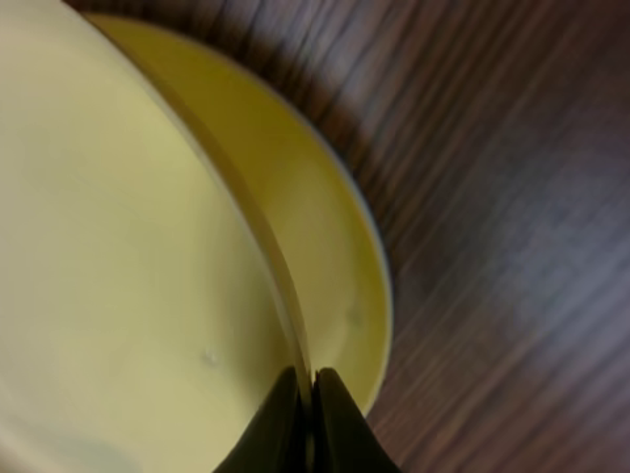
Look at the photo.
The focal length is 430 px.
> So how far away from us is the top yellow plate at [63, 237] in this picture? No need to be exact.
11 centimeters.
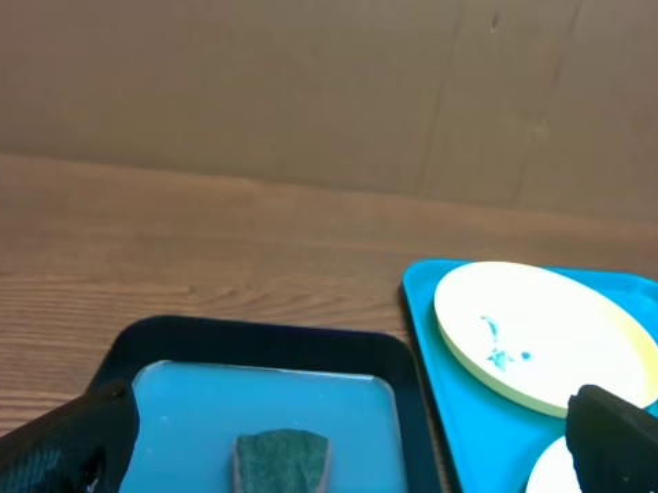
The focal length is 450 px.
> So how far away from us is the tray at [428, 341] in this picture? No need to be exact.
36 centimeters.
